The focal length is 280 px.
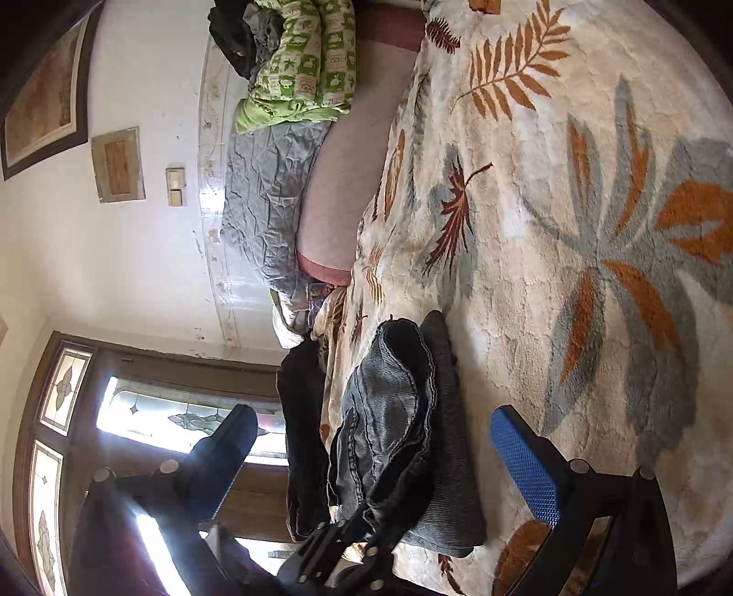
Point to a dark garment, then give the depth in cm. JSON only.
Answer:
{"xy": [301, 434], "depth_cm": 80.4}

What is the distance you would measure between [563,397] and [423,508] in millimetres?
124

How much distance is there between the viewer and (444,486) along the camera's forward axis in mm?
164

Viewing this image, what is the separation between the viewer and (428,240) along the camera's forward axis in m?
0.285

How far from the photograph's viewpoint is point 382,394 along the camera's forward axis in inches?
9.52

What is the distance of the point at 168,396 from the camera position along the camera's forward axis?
4.132 feet

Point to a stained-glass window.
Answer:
(183, 412)

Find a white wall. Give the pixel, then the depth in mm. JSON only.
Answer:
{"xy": [136, 256], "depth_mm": 969}

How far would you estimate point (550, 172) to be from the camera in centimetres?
11.8

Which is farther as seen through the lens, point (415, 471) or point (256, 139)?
point (256, 139)

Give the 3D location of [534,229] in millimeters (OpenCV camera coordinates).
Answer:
(93, -53, 134)

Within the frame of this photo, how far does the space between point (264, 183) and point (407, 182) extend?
16.98 inches

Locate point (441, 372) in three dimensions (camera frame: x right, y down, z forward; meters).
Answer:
(0.054, 0.038, 0.210)

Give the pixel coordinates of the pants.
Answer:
(398, 434)

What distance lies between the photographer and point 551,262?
12.1 cm

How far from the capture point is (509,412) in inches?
3.82

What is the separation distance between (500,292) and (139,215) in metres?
1.334

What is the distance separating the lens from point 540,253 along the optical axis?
0.427ft

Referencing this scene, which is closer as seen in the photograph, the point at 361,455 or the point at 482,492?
the point at 482,492

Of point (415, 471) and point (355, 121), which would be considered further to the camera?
point (355, 121)

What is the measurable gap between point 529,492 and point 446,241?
227 millimetres
